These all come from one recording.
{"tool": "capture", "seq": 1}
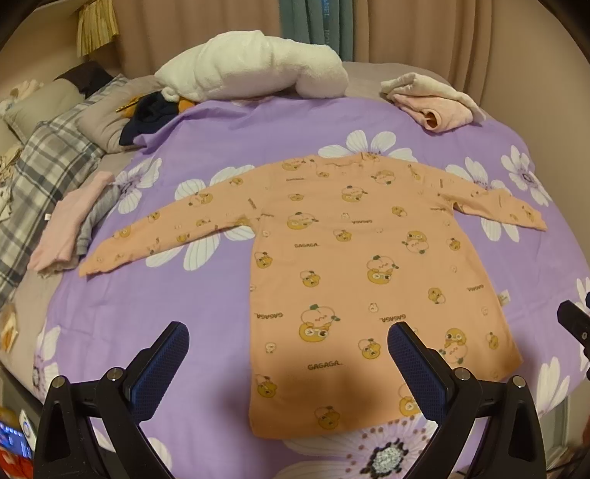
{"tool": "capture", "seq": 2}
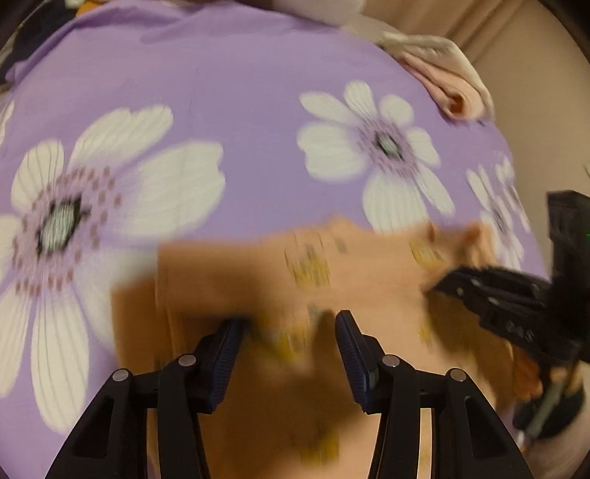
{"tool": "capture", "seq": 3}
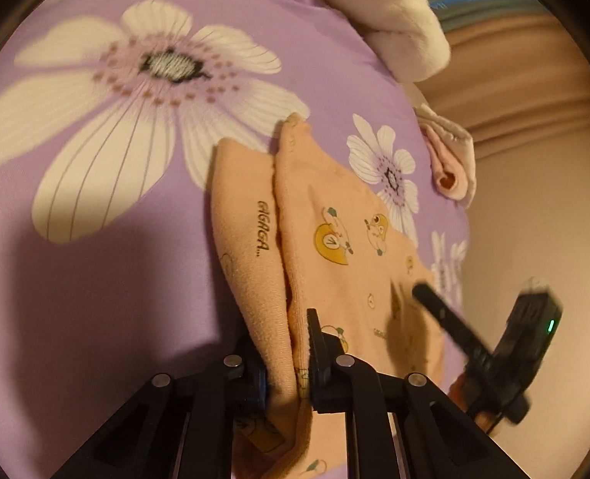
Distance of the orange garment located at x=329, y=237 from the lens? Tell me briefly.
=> About 155 millimetres from the camera.
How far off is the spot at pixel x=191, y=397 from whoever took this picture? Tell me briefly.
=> Around 60 millimetres.
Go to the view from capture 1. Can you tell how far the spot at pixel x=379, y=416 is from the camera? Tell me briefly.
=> Maybe 180 millimetres.
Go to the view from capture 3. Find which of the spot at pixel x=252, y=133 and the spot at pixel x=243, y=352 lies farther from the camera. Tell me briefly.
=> the spot at pixel x=252, y=133
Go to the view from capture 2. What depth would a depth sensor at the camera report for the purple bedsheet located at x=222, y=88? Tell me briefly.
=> The depth is 205 millimetres.
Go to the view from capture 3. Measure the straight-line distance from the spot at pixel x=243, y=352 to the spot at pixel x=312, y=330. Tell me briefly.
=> Around 31 millimetres, point to point.
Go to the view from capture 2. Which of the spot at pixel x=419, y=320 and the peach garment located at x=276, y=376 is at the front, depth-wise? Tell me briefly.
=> The peach garment located at x=276, y=376, by the look of it.
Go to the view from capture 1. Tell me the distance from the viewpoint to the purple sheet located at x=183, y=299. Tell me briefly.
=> About 288 millimetres.
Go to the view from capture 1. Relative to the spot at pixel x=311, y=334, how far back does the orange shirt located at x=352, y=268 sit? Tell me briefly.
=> Roughly 53 millimetres.
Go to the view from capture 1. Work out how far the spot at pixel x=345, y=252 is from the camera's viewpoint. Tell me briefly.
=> 317 millimetres from the camera.
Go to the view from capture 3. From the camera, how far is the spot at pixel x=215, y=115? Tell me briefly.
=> That's 130 millimetres.
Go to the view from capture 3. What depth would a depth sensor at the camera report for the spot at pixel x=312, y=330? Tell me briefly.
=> It's about 97 millimetres away.
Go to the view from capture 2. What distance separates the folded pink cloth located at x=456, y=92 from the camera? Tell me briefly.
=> The depth is 305 millimetres.
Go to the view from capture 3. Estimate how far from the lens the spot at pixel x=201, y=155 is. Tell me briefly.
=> Roughly 116 millimetres from the viewpoint.
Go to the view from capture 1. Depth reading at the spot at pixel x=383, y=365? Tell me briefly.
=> The depth is 218 millimetres.
